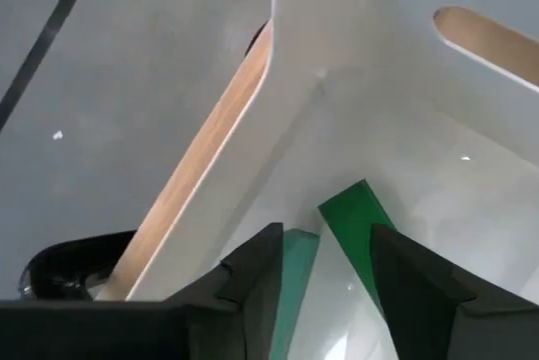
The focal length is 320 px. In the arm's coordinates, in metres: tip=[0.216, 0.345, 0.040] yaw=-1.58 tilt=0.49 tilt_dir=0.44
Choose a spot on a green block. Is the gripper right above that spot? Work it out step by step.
Green block: pixel (360, 235)
Where the gripper would land: (342, 233)
Offset right in the image ≈ 0.008 m
Offset up in the image ≈ -0.001 m
Image right, in the arm's axes = (cos(yaw), sin(yaw)) = (cos(-1.58), sin(-1.58)) = (-0.009, -1.000)
Image up, in the arm's axes = (-sin(yaw), cos(yaw)) = (1.000, -0.009)
Move = offset right · image right + offset up · image up = 0.008 · (-0.009, -1.000) + (-0.001) · (1.000, -0.009) = (-0.001, -0.008) m
Goal = tip + move = (0.216, 0.345) + (-0.001, -0.008) = (0.215, 0.337) m
Length of the move = √((-0.001)² + (-0.008)²) = 0.008 m
Lined up (within 0.02 m)? 0.008 < 0.02, so yes
